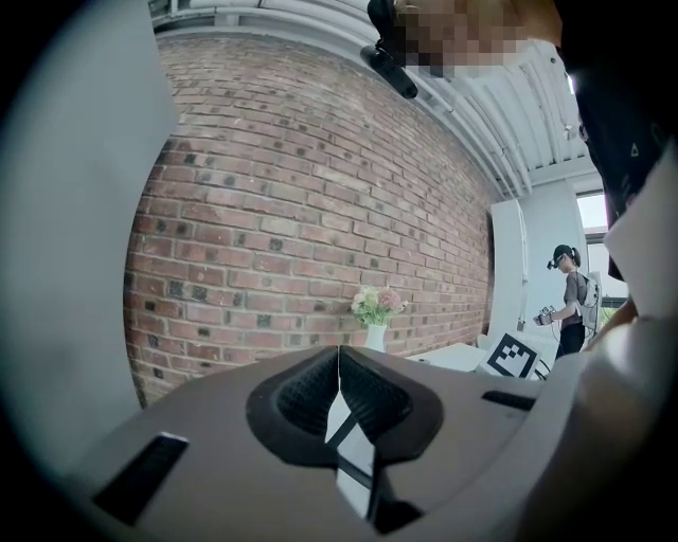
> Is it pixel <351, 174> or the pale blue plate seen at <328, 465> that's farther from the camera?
I can't find the pale blue plate in this picture.
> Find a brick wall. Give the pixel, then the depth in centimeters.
<298, 213>, 51 cm
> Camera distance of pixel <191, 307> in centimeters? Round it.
Looks like 37 cm.
